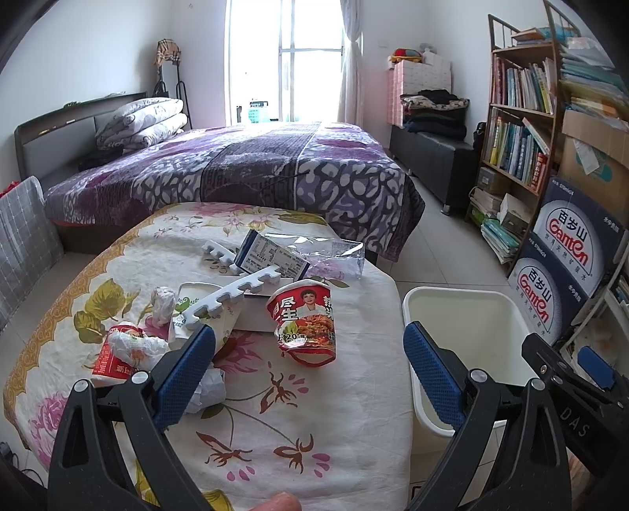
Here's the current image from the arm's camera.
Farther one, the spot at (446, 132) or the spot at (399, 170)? the spot at (446, 132)
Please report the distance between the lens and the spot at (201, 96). approx. 80.8 inches
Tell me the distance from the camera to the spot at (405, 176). approx. 23.1 inches
